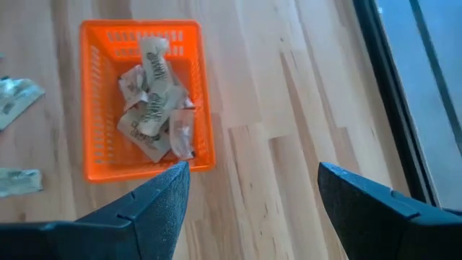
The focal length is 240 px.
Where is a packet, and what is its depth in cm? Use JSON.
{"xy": [182, 116], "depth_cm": 26.3}
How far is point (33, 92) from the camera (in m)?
0.250
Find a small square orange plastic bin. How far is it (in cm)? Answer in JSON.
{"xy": [116, 162], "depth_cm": 25.3}
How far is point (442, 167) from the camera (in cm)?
126.5
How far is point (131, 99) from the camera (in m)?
0.262
